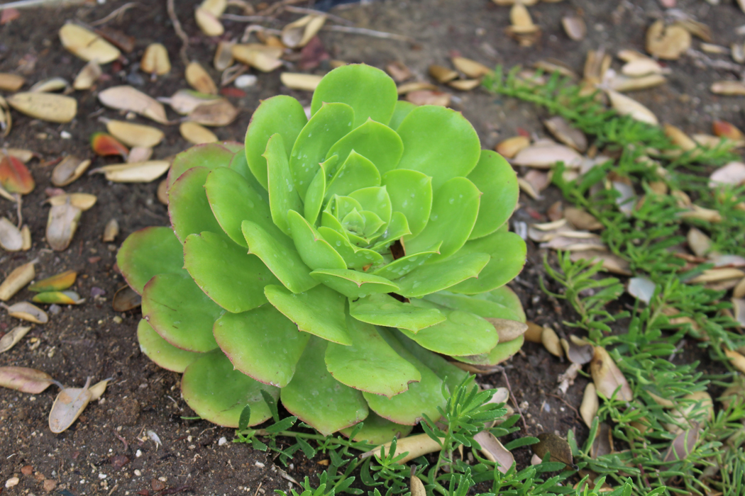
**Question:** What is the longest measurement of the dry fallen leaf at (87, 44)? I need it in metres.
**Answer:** 0.046

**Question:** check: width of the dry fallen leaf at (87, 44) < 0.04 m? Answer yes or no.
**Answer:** Yes

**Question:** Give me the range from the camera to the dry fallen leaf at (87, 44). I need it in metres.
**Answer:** 0.521

